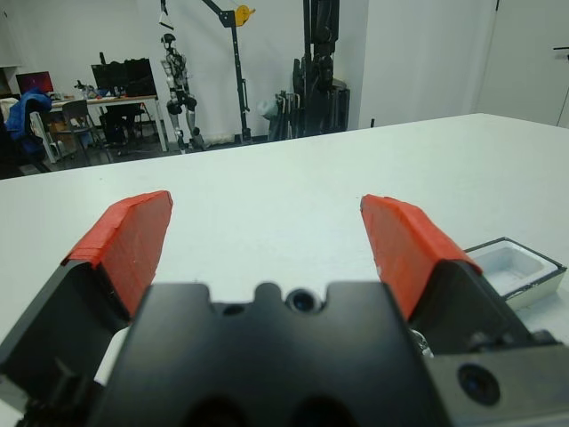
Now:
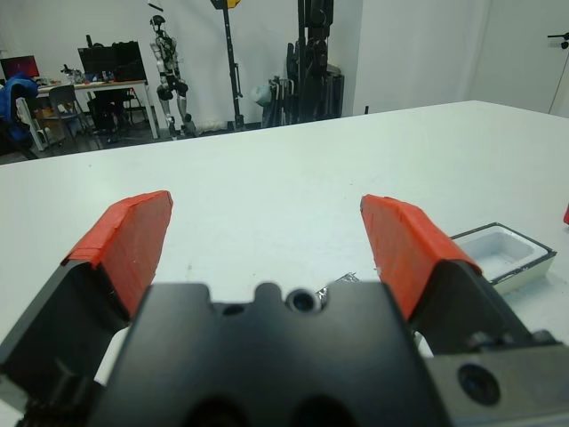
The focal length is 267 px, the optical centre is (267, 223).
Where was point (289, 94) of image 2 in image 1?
[295, 108]
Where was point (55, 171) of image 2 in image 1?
[67, 184]
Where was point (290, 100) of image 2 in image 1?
[296, 113]
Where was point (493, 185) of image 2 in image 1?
[502, 198]
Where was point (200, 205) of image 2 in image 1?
[207, 218]
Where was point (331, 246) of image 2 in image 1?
[337, 260]
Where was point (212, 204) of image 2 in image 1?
[219, 217]
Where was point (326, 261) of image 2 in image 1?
[332, 275]
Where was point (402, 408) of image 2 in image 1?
on the gripper
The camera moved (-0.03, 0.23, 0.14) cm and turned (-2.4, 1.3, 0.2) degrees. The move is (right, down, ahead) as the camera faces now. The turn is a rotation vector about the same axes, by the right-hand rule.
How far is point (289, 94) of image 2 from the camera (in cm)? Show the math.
In image 1: (295, 108)
Lens distortion: small
Corrected for the turn = (295, 108) rotated by (2.4, -1.3, -0.2) degrees = (289, 95)
Shift in y = 95 − 94 = 1 px, too small to triangulate
Estimated depth ≈ 144.3 cm
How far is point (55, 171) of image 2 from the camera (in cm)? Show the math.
In image 1: (67, 184)
Lens distortion: small
Corrected for the turn = (67, 184) rotated by (2.4, -1.3, -0.2) degrees = (56, 172)
Shift in x = 56 − 55 = 1 px, too small to triangulate
Estimated depth ≈ 39.2 cm
